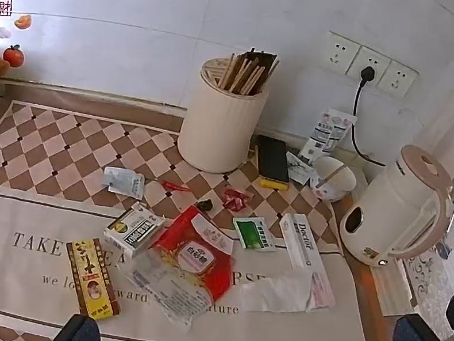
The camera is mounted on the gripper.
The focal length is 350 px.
Q1. dist the bowl at (334,179) to the white-green medicine box at (134,231)?
A1. about 46.6 cm

Q2. How distant is the green sachet at (253,234) from the crumpled tissue at (283,292)?
A2. about 13.7 cm

Q3. For my lab report, what is the width of the chopstick holder?
A3. about 14.0 cm

Q4. Who is nearer to the camera, the white-green medicine box at (134,231) or the brown-yellow box at (92,280)?
A4. the brown-yellow box

Q5. Which one is farther, camera-wise: the checkered cloth or the green sachet?
A5. the green sachet

